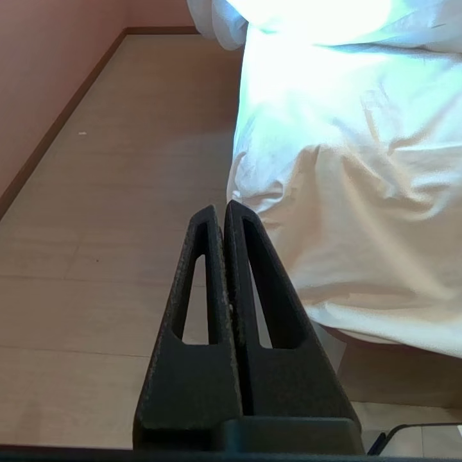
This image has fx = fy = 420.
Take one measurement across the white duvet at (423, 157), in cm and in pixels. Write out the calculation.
Physical size ≈ 33.6 cm
Endpoints: (404, 343), (435, 53)
Size in the image = √((435 − 404)² + (343 − 53)²) = 292 px
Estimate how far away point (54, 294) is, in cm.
97.4
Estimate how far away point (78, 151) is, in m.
1.46
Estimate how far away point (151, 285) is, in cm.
99.0
